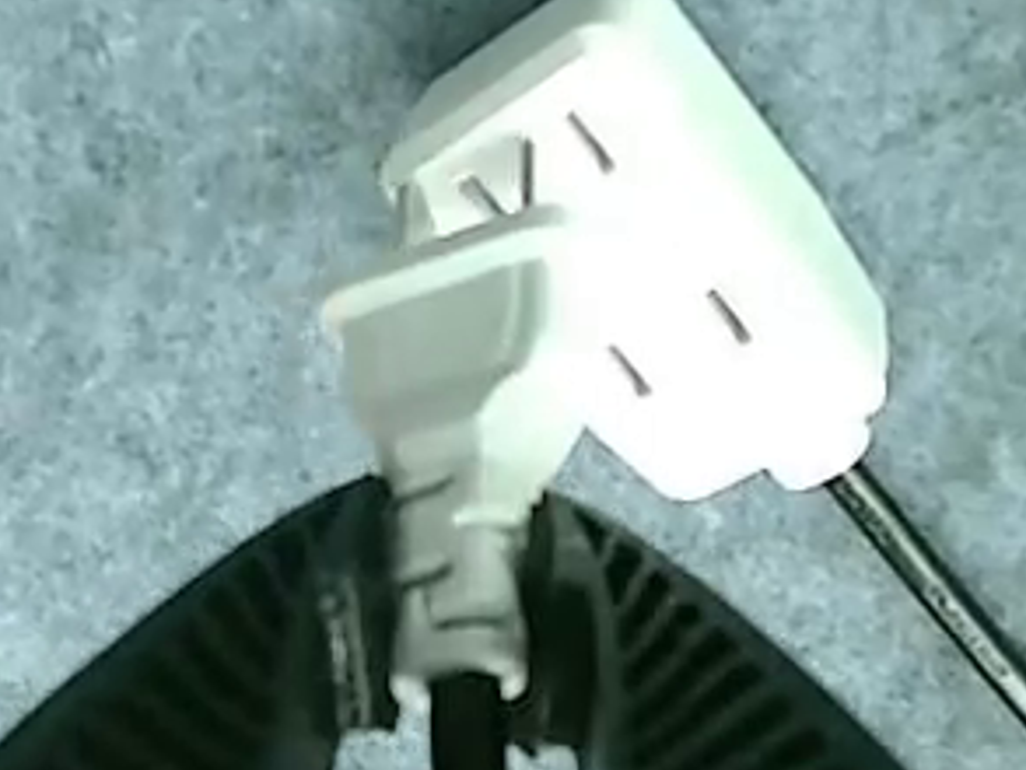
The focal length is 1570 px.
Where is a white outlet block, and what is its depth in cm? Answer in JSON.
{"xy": [744, 320], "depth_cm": 14.9}
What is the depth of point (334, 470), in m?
0.188
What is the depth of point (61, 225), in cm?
17.9
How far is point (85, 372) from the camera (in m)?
0.188
